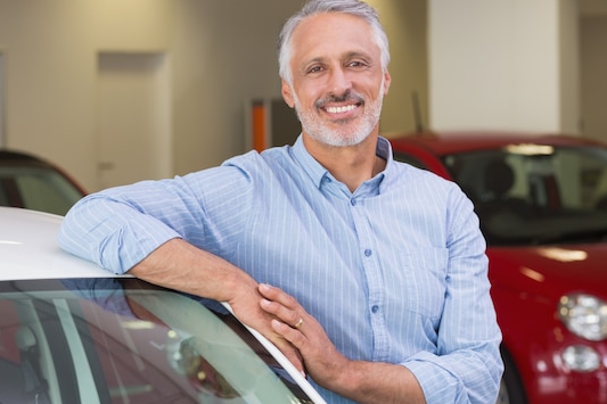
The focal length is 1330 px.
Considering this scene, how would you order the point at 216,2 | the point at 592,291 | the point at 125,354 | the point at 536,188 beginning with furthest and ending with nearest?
the point at 216,2 → the point at 536,188 → the point at 592,291 → the point at 125,354

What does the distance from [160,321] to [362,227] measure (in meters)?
0.50

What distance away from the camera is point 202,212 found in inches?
96.0

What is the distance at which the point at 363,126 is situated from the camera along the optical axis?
2.52 meters

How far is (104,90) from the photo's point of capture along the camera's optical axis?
13.4m

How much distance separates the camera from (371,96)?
2539mm

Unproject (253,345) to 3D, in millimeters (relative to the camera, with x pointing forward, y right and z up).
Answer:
(2182, -82, -236)

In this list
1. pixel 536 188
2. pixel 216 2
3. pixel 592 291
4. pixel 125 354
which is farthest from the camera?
pixel 216 2

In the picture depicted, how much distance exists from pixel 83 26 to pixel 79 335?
432 inches

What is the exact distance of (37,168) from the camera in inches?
257

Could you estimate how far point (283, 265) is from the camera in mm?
2440

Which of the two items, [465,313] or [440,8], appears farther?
[440,8]

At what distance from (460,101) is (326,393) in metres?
8.88

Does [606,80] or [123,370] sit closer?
[123,370]

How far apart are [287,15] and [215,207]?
544 inches

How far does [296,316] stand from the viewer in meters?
2.22

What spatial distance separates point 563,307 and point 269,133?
10.0m

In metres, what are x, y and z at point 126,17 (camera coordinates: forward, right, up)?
(13.32, -1.77, 1.85)

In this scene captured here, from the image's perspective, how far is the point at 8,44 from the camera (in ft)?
39.6

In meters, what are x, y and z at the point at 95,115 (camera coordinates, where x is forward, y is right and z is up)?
(12.94, -2.03, 0.84)

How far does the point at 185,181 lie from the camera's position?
8.04 feet

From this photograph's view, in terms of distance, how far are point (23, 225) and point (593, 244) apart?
152 inches

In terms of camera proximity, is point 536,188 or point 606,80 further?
point 606,80
